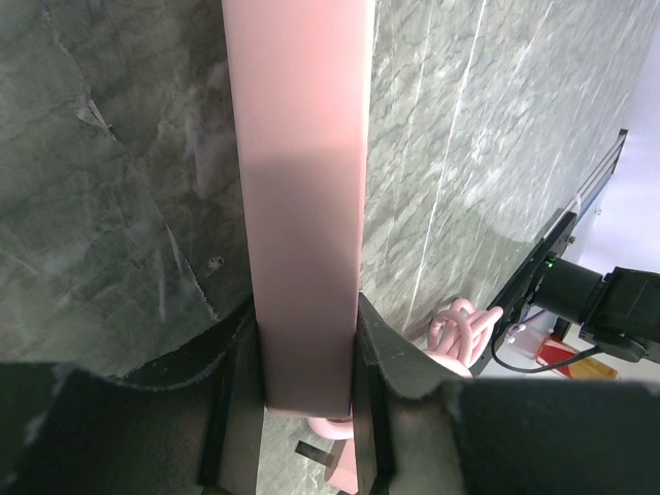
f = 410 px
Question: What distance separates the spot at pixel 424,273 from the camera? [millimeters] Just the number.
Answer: 256

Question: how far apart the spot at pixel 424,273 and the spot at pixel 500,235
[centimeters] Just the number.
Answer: 12.3

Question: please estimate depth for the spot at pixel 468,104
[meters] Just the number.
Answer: 0.209

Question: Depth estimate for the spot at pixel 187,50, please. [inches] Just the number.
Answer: 3.8

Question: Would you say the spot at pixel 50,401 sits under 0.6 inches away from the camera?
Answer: No

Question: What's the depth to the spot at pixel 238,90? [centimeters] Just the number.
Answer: 7.8

